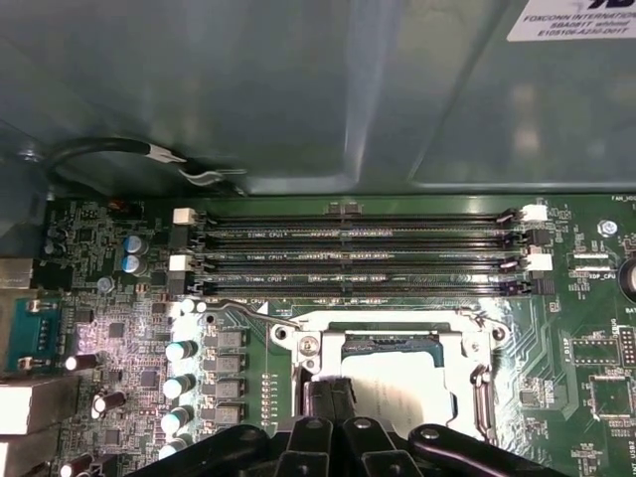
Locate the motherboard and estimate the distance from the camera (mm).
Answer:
(586, 397), 168 mm

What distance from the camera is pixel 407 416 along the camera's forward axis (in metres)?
0.162

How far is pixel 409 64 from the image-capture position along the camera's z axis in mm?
95

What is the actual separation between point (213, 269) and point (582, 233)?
0.172m

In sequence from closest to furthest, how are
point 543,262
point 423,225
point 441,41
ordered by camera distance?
point 441,41 → point 543,262 → point 423,225

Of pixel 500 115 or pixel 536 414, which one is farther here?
pixel 536 414

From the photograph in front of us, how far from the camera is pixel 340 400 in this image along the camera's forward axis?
0.144 meters

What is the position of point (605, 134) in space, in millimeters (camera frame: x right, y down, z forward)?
(96, -36, 129)

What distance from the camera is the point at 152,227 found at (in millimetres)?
190

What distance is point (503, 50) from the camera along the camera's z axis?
0.292 feet

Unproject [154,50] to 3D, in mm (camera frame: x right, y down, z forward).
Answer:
(-38, -46, 92)

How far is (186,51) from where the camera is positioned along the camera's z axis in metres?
0.093

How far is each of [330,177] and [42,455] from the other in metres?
0.171

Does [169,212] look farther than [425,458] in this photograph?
Yes

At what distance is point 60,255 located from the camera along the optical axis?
188 millimetres

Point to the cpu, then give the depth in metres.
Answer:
(412, 382), 0.164 metres

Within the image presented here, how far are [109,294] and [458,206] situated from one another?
169 mm

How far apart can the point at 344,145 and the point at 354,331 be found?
0.266 feet

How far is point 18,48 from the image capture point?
0.092 meters
